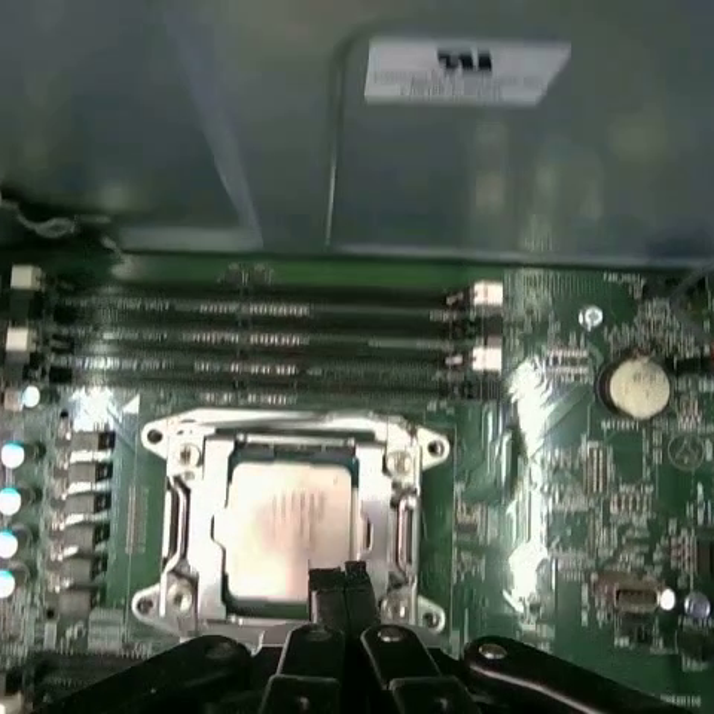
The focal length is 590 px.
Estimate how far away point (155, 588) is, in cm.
19.3
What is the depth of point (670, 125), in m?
0.109
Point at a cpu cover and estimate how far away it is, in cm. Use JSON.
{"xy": [387, 435], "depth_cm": 19.4}
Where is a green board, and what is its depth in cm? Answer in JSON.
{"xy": [563, 448], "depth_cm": 19.7}
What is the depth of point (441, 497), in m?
0.196
